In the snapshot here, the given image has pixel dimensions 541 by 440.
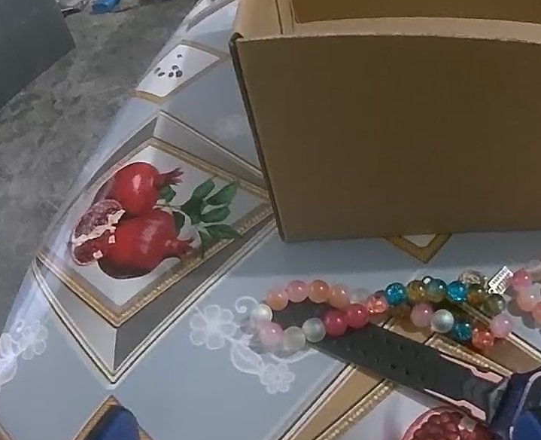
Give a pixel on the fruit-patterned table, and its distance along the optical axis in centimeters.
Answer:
[200, 368], 19.1 centimeters

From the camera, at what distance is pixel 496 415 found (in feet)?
0.50

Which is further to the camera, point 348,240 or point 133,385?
point 348,240

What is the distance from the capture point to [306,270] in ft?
0.69

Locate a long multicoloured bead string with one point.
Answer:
[366, 310]

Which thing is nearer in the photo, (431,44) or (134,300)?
(431,44)

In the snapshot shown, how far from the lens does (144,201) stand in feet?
0.83

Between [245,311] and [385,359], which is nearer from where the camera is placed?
[385,359]

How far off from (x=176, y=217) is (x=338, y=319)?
4.14 inches

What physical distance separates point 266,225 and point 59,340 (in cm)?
12.1

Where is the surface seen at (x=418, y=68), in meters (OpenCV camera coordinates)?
(0.044, -0.048, 0.134)

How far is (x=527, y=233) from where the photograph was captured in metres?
0.20

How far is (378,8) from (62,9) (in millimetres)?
1697

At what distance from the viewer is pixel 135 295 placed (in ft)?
0.72

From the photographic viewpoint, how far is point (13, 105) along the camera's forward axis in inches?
49.48

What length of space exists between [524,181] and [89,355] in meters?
0.21

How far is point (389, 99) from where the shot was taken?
0.15 meters

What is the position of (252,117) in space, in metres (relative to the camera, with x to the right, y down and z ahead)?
(-0.007, -0.036, 0.160)

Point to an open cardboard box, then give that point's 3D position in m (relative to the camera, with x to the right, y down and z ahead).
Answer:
(509, 133), at (0.086, -0.034, 0.152)

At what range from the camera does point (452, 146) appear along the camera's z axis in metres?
0.16
